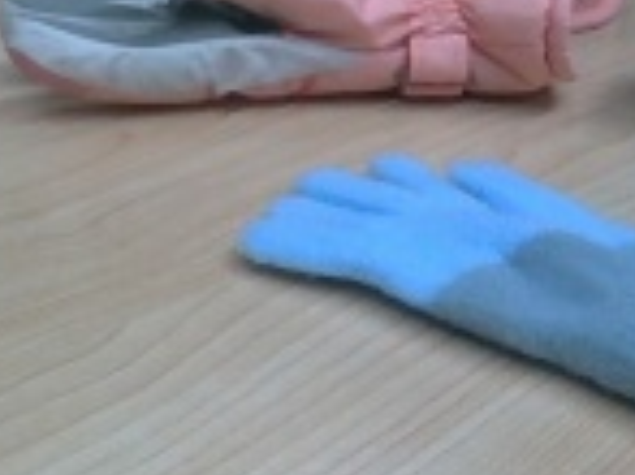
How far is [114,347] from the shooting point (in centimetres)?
21.6

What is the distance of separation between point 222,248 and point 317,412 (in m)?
0.072

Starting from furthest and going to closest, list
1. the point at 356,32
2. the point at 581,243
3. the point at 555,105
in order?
the point at 555,105
the point at 356,32
the point at 581,243

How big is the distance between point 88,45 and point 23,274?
10.4cm

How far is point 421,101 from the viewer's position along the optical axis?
13.94 inches

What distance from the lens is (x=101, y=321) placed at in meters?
0.224

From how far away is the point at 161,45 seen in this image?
32.3 centimetres

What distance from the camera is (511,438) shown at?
0.638 ft

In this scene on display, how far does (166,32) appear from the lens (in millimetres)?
332

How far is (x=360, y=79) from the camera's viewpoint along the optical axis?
339 millimetres

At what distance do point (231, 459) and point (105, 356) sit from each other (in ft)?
0.146

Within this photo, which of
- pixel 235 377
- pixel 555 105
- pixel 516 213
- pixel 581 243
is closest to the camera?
pixel 235 377

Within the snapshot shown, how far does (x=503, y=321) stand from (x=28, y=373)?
0.354 ft

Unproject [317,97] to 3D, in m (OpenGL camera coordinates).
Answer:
(0.000, 0.053, -0.353)

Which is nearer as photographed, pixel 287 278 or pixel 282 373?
pixel 282 373

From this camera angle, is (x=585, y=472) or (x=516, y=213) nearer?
(x=585, y=472)

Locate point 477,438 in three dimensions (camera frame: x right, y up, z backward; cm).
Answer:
(3.3, -4.2, -19.5)

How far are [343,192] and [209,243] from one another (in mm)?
40

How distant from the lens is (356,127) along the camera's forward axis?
1.089 ft

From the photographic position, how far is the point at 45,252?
0.251 m

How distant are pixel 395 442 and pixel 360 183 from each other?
0.306 feet

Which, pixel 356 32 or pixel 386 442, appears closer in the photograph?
pixel 386 442

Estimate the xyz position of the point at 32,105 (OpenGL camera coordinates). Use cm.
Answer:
(-10.4, 4.8, -33.8)
